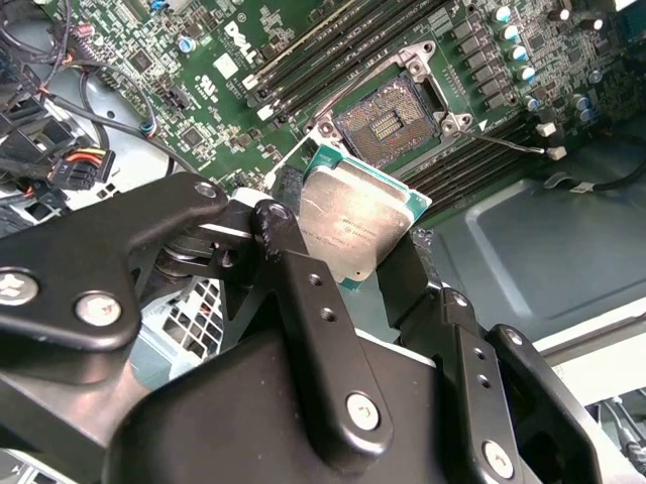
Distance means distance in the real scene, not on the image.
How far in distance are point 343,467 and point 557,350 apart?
0.161 meters

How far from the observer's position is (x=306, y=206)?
0.142m

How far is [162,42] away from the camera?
26.2 centimetres

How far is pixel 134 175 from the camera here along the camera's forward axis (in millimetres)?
324

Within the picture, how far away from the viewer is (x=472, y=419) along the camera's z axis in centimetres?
7.5

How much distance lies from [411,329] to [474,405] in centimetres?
4.6

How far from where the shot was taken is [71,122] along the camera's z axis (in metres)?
0.257

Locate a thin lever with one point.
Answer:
[515, 144]

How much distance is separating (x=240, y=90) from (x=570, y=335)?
24.3 centimetres

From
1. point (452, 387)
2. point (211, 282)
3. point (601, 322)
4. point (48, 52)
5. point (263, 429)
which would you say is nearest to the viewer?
point (263, 429)

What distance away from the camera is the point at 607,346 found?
0.178 metres

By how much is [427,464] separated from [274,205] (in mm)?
79

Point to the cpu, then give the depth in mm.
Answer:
(353,221), 144 mm

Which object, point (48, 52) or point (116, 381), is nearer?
point (116, 381)

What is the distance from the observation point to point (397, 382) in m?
0.082

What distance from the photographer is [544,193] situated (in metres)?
0.279

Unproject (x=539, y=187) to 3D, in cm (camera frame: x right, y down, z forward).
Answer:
(15.8, -3.8, 28.7)

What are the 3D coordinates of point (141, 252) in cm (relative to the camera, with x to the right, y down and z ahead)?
(-3.8, 0.3, 8.4)

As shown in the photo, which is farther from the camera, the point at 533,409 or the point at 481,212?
the point at 481,212
